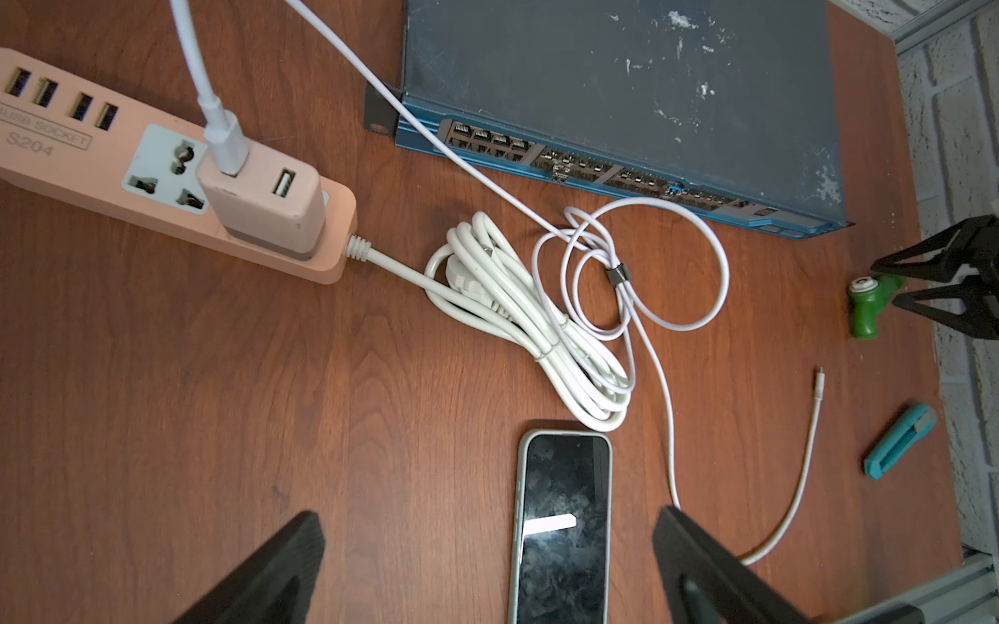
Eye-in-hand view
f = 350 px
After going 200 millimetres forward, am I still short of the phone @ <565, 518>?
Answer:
no
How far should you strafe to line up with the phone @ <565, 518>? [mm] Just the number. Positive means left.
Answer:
-52
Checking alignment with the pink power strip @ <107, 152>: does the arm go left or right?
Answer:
left
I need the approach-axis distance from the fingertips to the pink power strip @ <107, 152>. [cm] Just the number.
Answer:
12.0
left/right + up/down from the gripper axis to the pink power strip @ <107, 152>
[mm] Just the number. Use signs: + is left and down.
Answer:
[182, -80]
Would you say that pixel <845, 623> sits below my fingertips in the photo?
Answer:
yes
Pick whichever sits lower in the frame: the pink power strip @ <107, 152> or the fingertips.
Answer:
the fingertips
